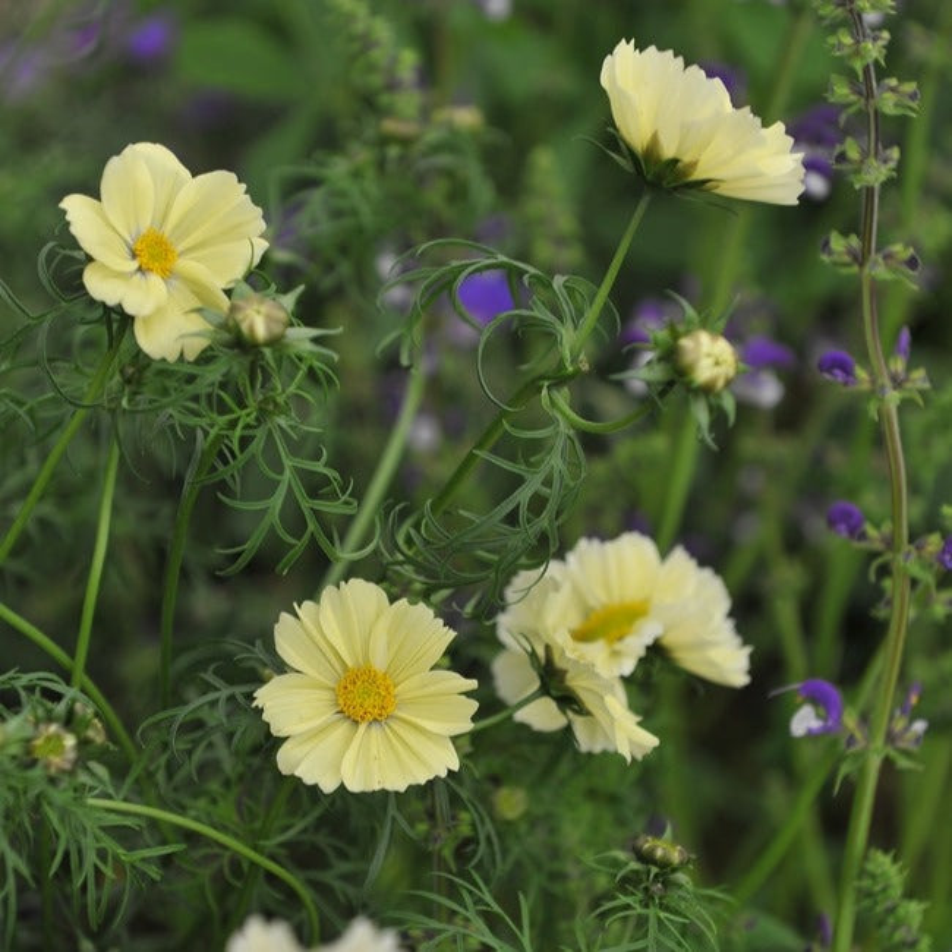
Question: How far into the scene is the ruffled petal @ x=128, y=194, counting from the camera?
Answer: about 0.647 m

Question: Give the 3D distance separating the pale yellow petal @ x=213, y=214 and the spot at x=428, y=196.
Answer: about 0.242 m

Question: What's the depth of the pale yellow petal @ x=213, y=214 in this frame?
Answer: about 0.657 m

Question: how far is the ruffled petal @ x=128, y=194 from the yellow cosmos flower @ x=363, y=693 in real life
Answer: about 0.155 m

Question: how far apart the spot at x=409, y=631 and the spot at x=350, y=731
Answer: about 0.033 m

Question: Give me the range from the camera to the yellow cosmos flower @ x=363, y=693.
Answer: about 0.652 m

